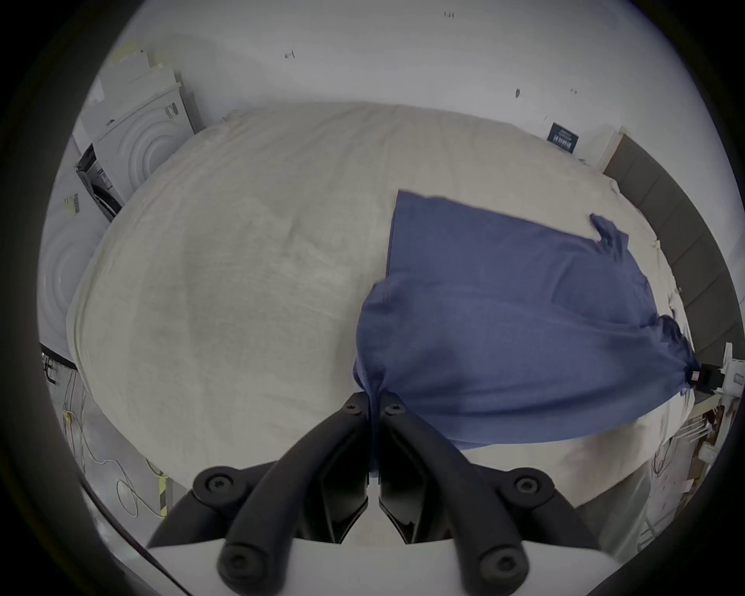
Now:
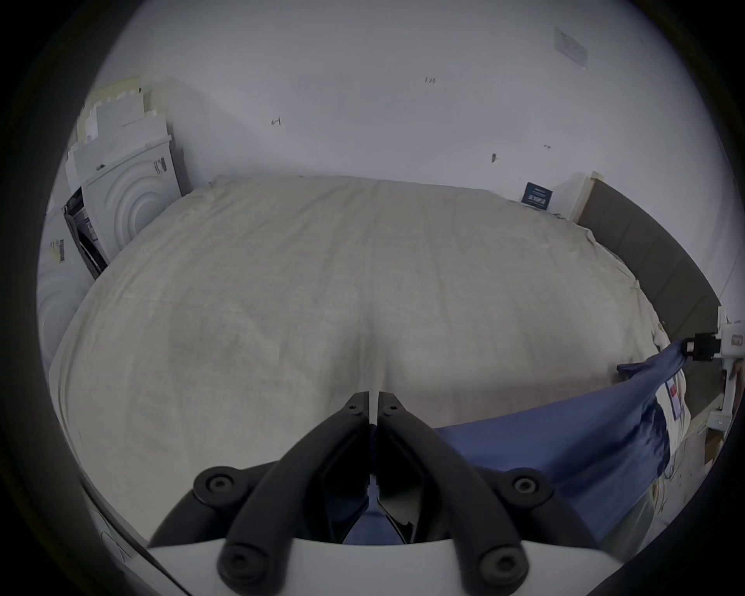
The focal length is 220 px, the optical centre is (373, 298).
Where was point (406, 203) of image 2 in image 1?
[424, 122]
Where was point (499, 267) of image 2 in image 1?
[516, 181]
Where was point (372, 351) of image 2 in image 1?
[383, 227]
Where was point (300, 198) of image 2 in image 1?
[317, 118]
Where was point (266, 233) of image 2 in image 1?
[282, 145]
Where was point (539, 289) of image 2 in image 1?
[556, 209]
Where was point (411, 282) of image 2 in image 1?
[425, 178]
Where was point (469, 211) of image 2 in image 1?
[489, 136]
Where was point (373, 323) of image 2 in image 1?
[385, 206]
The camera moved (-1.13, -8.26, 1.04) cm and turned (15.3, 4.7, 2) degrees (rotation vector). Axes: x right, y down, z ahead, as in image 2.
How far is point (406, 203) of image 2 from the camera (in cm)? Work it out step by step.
Same point in image 1: (424, 122)
Lens distortion: too large to triangulate
Depth by eye ≈ 61.9 cm
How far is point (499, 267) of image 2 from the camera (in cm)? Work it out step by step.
Same point in image 1: (516, 181)
Lens distortion: too large to triangulate
Depth by eye ≈ 42.7 cm
